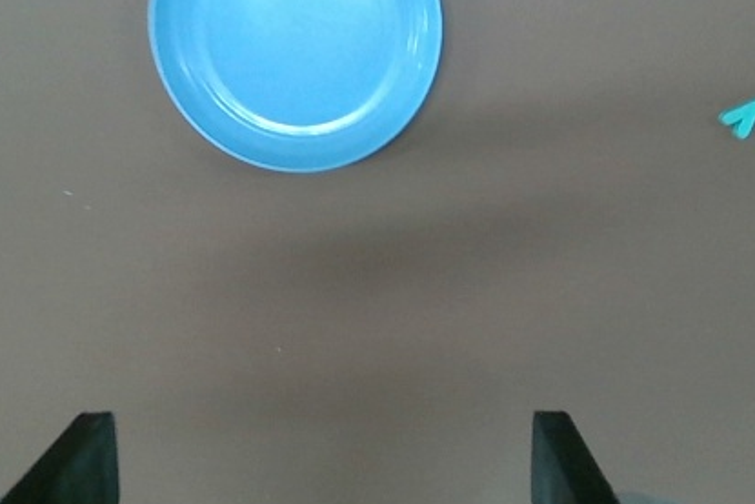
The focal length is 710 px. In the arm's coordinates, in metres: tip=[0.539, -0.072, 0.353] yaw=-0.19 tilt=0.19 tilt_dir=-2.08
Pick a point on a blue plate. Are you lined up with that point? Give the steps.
Blue plate: at (295, 20)
Spot straight below the gripper: (384, 121)
Error right in the picture ≈ -0.060 m
Error up in the picture ≈ 0.070 m
Picture right, in the arm's axes = (cos(yaw), sin(yaw)) = (cos(-0.19), sin(-0.19)) = (0.982, -0.189)
Picture up, in the arm's axes = (-sin(yaw), cos(yaw)) = (0.189, 0.982)
Move = error right · picture right + error up · picture up = -0.060 · (0.982, -0.189) + 0.070 · (0.189, 0.982) = (-0.046, 0.080) m
New position = tip + move = (0.539, -0.072) + (-0.046, 0.080) = (0.493, 0.008) m
Distance to move = √((-0.046)² + 0.080²) = 0.092 m
Lined up (within 0.02 m)? 0.092 ≥ 0.02, so no
